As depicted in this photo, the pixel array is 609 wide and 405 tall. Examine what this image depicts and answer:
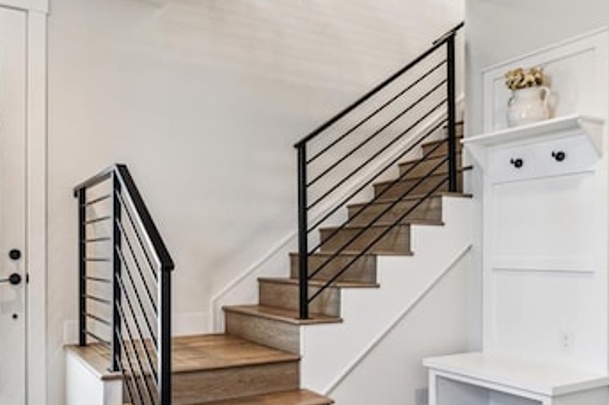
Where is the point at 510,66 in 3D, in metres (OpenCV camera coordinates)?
(1.18, -0.77, 3.60)

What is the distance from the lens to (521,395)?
9.11 feet

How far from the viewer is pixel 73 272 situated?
330 cm

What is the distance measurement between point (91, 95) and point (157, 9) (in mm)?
678

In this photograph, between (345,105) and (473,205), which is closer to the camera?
(473,205)

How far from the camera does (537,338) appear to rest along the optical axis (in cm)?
328

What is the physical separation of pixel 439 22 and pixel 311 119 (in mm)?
1569

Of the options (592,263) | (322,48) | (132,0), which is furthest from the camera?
(322,48)

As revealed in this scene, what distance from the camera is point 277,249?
157 inches

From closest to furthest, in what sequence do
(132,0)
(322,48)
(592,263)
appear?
(592,263), (132,0), (322,48)

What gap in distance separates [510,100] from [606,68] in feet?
1.70

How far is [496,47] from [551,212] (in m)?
1.08

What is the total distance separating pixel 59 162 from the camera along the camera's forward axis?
332 centimetres

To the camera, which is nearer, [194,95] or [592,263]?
[592,263]

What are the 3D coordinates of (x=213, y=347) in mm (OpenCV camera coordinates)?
(-495, 791, 3162)

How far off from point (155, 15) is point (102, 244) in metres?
1.41

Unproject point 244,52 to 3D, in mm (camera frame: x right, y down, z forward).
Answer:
(-397, -953, 3974)

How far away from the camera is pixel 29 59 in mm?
3271

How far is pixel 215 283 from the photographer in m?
3.73

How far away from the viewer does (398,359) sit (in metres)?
3.29

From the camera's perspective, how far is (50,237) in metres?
3.25

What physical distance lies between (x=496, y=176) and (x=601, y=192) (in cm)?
68
